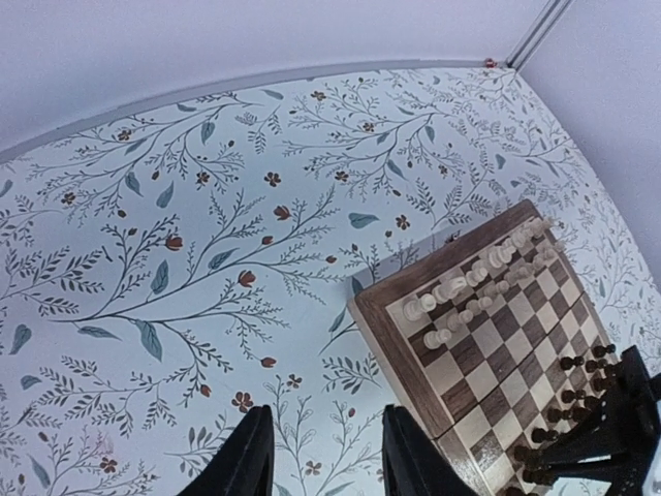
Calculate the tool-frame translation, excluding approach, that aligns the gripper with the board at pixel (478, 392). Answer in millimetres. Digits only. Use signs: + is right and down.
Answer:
135, 154
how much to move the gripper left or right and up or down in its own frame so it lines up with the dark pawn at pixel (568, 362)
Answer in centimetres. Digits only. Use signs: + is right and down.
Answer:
26.5, 16.6
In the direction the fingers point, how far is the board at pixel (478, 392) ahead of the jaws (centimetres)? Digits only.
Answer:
13.2
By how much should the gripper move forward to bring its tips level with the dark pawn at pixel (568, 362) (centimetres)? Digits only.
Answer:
16.4
